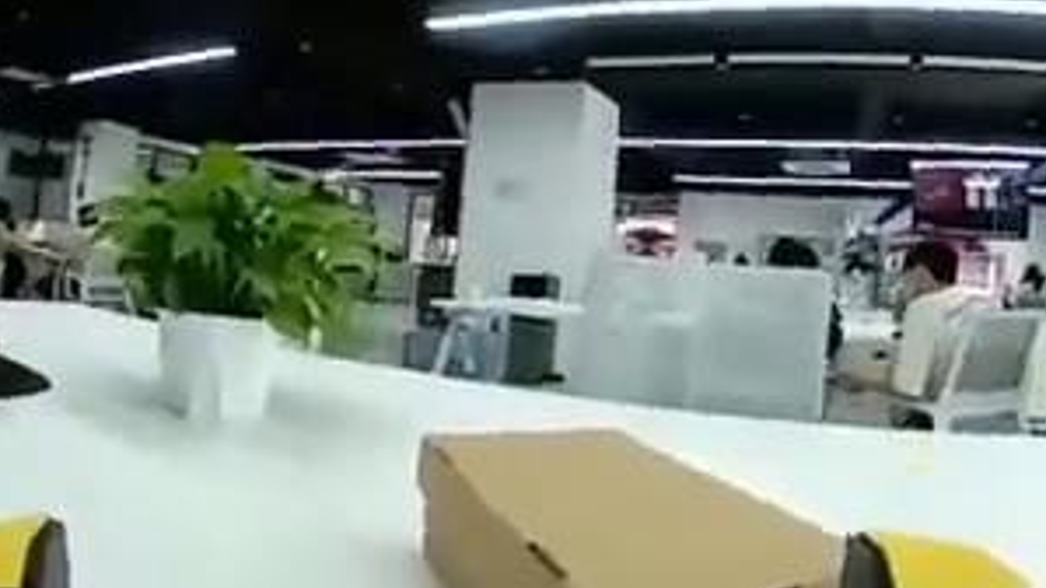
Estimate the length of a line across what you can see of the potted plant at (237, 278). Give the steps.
Real size: about 28.4 cm
Edge pixels: (156, 314), (371, 220)
Size in pixels = sqrt((371 - 156)^2 + (314 - 220)^2) = 235 px
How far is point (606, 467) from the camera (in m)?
0.44
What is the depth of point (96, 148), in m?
5.07
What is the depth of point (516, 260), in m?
5.32
